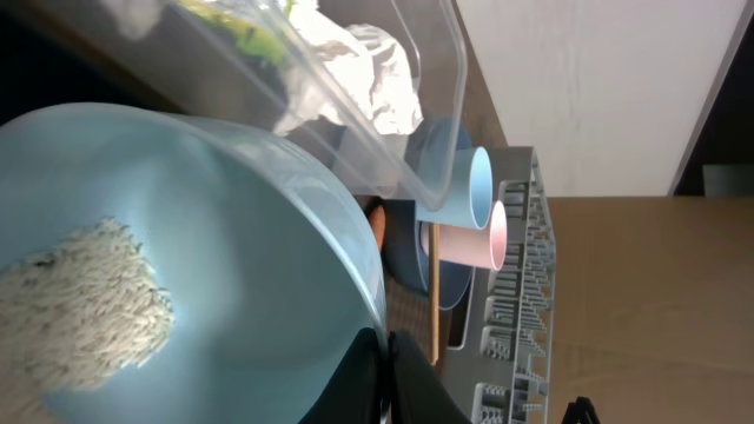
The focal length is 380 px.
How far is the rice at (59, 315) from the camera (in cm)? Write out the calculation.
Real span ≈ 4.9 cm
Opposite edges: (27, 258), (99, 385)
Span in pixels = √((99 − 27)² + (385 − 258)²) = 146 px
Depth = focal length × real span ÷ span in pixels = 380 × 4.9 ÷ 146 = 12.8 cm
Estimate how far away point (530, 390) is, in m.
0.860
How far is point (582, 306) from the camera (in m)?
0.993
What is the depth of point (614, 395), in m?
0.894
